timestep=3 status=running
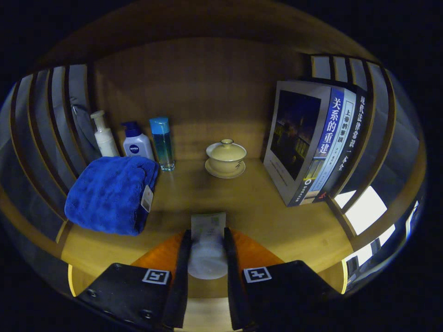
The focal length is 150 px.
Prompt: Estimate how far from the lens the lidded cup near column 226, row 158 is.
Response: ~12.0 inches

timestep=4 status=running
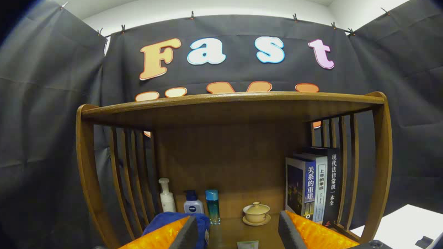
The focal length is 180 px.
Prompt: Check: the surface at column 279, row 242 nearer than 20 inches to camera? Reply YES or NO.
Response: YES

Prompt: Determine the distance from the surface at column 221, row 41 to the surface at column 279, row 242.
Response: ~45.4 inches

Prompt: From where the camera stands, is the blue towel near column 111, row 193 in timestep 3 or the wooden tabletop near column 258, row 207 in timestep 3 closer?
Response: the blue towel

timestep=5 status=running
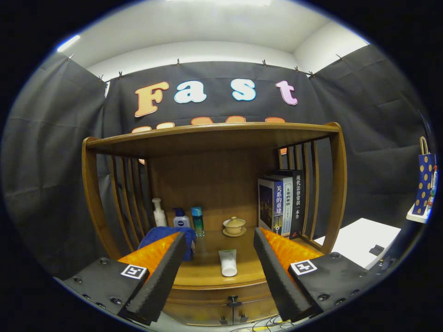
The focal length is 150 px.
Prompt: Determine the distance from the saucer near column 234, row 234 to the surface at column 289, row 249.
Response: ~18.4 inches

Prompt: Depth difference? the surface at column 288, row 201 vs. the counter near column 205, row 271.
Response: ~4.6 inches

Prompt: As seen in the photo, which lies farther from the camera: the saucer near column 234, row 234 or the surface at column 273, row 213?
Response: the saucer near column 234, row 234

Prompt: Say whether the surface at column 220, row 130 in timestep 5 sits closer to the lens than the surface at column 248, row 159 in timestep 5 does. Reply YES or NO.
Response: YES

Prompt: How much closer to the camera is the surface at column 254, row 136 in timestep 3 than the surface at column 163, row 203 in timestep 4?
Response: 5.6 inches

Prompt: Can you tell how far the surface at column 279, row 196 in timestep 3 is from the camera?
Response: ~11.0 inches

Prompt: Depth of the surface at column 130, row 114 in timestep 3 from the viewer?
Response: ~11.7 inches

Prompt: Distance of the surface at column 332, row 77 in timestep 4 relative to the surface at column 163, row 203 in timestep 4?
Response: ~47.6 inches

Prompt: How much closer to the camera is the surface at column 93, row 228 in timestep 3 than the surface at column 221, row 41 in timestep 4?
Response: 33.8 inches

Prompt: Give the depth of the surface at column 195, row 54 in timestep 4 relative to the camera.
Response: ~39.3 inches

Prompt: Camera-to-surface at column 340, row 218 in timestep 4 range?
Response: ~13.8 inches

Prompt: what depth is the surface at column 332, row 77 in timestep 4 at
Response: ~38.6 inches

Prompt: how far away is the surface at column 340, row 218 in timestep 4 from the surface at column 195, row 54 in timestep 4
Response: ~43.9 inches

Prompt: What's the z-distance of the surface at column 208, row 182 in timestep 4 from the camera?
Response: ~22.7 inches

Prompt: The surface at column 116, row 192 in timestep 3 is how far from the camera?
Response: ~7.7 inches

